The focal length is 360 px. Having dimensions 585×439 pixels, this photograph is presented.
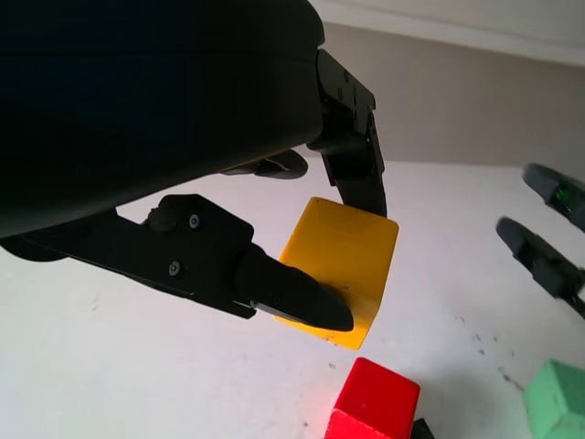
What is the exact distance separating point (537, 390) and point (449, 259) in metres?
0.18

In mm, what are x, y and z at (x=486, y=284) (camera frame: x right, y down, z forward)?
(216, 76, 394)

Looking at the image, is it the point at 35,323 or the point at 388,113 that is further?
the point at 388,113

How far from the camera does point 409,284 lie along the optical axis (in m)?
0.38

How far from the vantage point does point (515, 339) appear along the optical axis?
1.086 ft

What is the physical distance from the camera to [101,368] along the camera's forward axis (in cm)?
25.8

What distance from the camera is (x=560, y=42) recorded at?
0.59 metres

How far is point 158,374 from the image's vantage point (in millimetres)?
259

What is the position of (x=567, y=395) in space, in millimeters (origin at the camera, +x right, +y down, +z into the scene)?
(185, 120, 239)

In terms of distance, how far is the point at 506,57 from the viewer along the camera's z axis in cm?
59.0

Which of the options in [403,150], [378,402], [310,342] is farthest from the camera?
[403,150]

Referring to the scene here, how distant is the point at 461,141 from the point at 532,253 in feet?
1.26

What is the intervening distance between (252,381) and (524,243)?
27.5 centimetres

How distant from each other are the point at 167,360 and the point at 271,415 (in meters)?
0.09

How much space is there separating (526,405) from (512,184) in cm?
47.5

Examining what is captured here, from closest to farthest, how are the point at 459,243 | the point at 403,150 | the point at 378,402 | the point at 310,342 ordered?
the point at 378,402 < the point at 310,342 < the point at 459,243 < the point at 403,150

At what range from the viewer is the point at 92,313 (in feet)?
0.97

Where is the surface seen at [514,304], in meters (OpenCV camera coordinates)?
(0.234, 0.092, 0.373)

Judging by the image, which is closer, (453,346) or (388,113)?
(453,346)

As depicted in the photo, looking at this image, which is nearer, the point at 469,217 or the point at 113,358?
the point at 113,358

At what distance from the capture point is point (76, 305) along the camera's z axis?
0.30m

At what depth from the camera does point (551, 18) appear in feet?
1.85

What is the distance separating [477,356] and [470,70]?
0.48 meters
